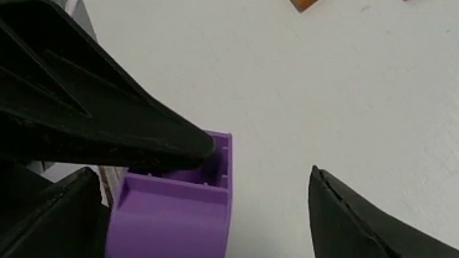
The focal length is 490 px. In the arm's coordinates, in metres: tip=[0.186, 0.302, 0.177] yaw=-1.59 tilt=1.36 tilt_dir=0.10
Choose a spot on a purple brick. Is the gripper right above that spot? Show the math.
Purple brick: at (169, 219)
Where the gripper would land: (203, 180)
Gap right in the image ≈ 0.000 m
Gap up in the image ≈ -0.016 m
Image right, in the arm's axes = (cos(yaw), sin(yaw)) = (cos(-1.59), sin(-1.59)) = (-0.019, -1.000)
Image up, in the arm's axes = (-sin(yaw), cos(yaw)) = (1.000, -0.019)
Move = gap right × image right + gap up × image up = 0.000 × (-0.019, -1.000) + (-0.016) × (1.000, -0.019) = (-0.016, 0.000) m
Goal = tip + move = (0.186, 0.302) + (-0.016, 0.000) = (0.170, 0.302) m
Distance to move = √((-0.016)² + 0.000²) = 0.016 m
Lined up (within 0.02 m)? 0.016 < 0.02, so yes
